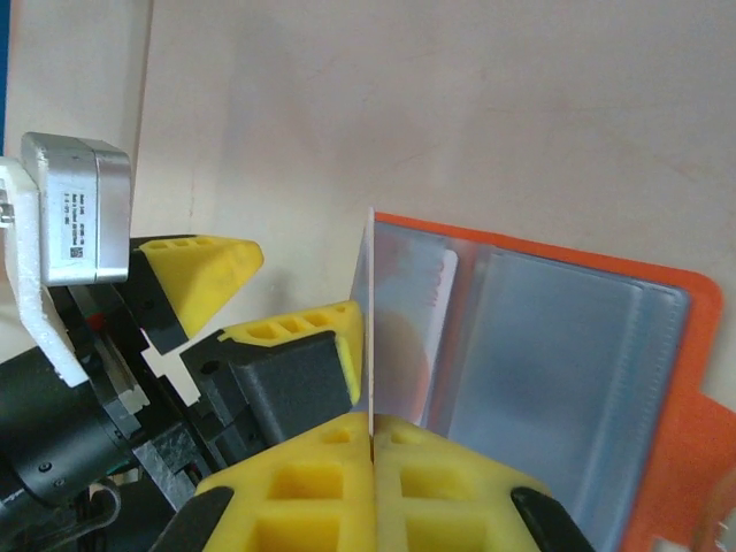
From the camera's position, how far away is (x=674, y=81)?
129 mm

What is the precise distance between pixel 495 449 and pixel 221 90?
0.341 m

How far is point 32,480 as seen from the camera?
149mm

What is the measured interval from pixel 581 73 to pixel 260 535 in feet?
0.526

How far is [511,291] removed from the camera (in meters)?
0.155

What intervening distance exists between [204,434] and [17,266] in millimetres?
75

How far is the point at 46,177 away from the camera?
12.7 cm

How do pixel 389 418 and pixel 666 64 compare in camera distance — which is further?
pixel 666 64

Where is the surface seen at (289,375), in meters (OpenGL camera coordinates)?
(-0.025, -0.033, -0.150)

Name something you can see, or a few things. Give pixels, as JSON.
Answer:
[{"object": "credit card", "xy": [370, 311]}]

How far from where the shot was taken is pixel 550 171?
0.512 feet

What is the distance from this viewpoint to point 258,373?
14.2cm

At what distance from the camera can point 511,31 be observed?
0.170 m

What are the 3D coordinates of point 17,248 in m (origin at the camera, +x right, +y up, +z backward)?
(-0.100, 0.008, -0.129)

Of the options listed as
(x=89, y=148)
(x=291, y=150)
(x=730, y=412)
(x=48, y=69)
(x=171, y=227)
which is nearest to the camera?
(x=730, y=412)

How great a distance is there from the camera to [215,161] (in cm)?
37.1

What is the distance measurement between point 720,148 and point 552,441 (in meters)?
0.096

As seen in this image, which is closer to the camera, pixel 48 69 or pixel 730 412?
pixel 730 412
